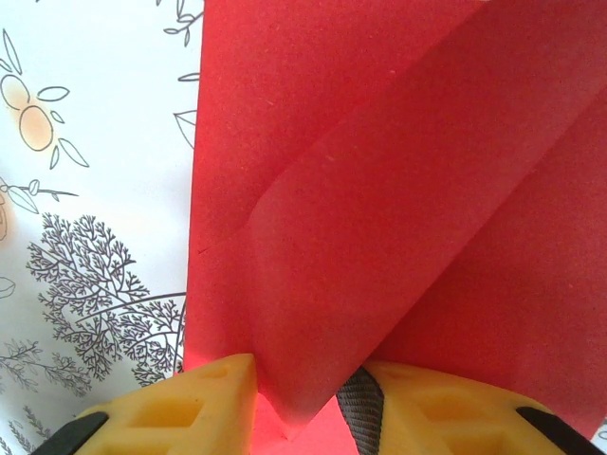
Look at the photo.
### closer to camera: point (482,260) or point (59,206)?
The closer one is point (482,260).

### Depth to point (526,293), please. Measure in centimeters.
I'd say 7.0 cm.

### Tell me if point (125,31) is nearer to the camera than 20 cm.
yes

